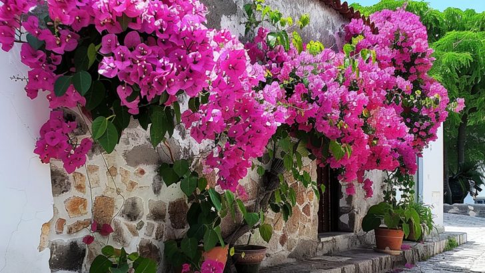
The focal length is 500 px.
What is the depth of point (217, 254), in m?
3.561
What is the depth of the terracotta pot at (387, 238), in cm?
618.0
